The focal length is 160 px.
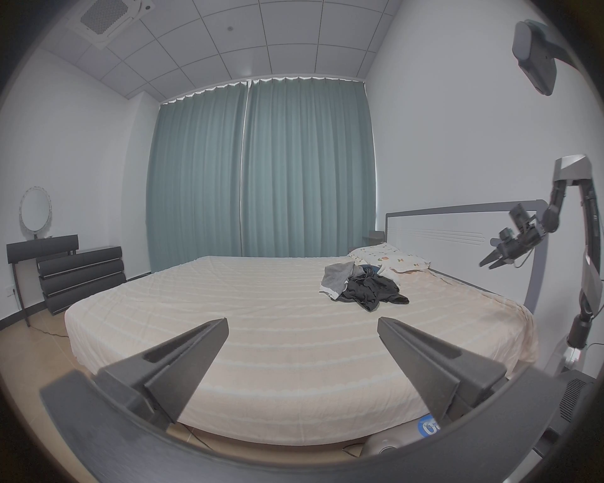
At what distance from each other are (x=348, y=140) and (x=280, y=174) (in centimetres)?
99.3

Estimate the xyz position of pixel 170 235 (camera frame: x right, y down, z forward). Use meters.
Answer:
(-1.888, -0.079, 1.957)

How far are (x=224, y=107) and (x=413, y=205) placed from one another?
265.3 centimetres

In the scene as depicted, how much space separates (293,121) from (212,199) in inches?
57.43

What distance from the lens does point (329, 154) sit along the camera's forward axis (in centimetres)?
188.2

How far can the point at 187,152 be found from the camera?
182.9 centimetres

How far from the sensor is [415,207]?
3.798 ft

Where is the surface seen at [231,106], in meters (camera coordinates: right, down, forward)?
(-0.987, -1.897, 1.771)

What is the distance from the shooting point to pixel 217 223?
195.2 cm

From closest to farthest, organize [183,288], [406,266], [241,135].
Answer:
1. [183,288]
2. [406,266]
3. [241,135]

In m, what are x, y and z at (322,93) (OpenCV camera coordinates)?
(0.295, -2.064, 1.773)

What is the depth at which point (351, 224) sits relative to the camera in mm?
1997

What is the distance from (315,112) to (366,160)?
0.93 m

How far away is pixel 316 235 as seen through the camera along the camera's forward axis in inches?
78.44

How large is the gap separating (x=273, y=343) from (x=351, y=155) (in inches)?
84.58

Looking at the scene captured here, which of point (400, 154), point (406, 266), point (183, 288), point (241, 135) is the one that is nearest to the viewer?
point (183, 288)

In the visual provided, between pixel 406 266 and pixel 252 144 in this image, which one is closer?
pixel 406 266

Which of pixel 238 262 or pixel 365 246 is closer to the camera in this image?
pixel 238 262

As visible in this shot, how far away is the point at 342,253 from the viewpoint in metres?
2.03

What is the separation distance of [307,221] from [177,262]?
6.338 feet

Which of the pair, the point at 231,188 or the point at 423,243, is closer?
the point at 423,243

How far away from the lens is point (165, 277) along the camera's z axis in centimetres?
89.5

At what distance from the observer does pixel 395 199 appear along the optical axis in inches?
57.67
